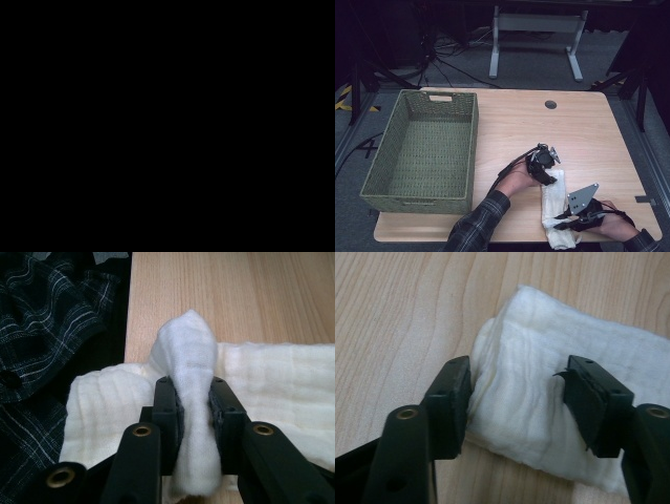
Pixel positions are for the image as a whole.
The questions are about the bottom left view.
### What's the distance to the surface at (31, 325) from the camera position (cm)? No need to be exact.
20 centimetres.

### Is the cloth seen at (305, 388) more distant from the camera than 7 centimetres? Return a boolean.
True

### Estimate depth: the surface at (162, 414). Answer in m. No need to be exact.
0.07 metres.

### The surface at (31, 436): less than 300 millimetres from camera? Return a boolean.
True

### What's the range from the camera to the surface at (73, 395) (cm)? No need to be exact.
10 centimetres.

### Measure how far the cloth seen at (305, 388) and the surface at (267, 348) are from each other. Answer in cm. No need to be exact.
2 centimetres.

